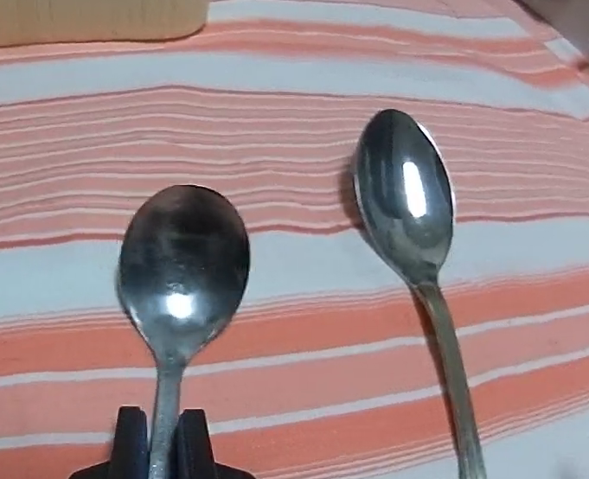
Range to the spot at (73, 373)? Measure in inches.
About 5 in.

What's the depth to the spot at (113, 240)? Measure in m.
Depth: 0.16 m.

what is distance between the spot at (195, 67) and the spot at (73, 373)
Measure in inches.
My estimate is 6 in.

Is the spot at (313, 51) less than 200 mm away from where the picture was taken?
No.

